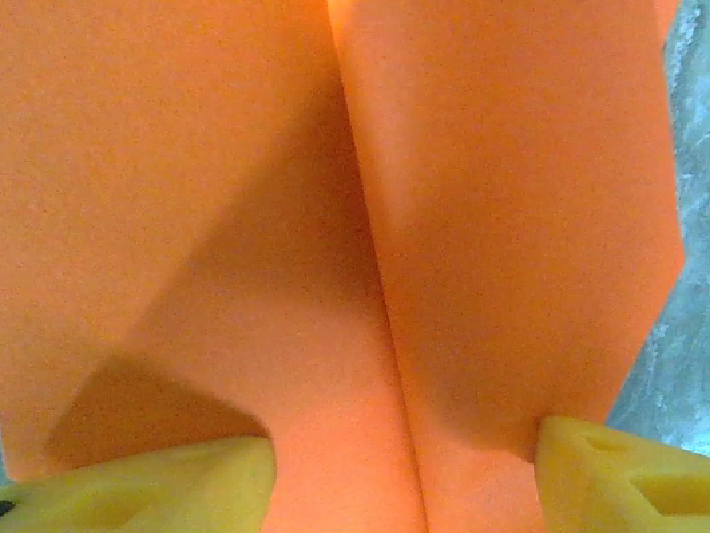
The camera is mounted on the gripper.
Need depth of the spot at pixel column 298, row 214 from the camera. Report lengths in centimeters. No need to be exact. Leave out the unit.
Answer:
7
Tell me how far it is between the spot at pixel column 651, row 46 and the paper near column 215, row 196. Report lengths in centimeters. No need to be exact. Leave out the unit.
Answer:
7
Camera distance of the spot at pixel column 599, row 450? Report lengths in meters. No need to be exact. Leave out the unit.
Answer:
0.07
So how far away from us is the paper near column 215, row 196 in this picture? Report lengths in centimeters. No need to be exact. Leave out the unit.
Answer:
7
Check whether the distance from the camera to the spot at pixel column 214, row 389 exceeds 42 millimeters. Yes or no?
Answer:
yes
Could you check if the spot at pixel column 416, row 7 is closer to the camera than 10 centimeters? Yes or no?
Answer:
yes
